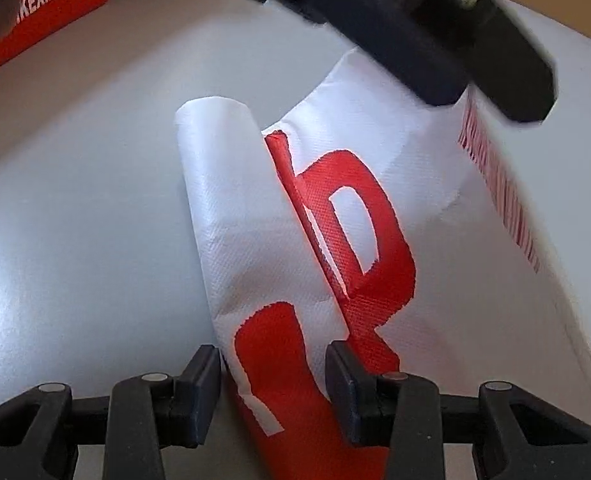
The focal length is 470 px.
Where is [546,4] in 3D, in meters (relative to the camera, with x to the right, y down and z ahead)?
(0.336, -0.310, 0.516)

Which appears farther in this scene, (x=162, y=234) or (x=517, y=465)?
(x=162, y=234)

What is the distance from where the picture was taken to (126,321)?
17.4cm

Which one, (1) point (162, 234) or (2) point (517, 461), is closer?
(2) point (517, 461)

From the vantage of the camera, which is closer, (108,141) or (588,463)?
(588,463)

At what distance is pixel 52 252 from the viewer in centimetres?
18.8

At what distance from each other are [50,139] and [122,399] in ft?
0.649

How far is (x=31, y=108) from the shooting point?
0.249m

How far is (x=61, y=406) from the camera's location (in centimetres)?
7.7

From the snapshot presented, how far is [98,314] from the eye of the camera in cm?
17.4

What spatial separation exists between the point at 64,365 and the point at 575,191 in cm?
27.8

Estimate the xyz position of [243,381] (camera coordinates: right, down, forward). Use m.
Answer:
(-0.016, 0.043, 0.139)

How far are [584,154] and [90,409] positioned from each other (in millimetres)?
316

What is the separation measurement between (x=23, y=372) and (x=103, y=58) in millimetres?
219

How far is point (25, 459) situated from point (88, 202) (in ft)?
0.548

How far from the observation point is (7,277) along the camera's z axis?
0.178 meters

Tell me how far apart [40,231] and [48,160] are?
0.049 metres

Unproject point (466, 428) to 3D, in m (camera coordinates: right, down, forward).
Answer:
(0.036, 0.039, 0.089)

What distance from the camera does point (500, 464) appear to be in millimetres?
66

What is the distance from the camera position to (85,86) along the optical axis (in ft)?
0.869

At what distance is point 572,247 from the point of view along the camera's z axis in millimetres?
222
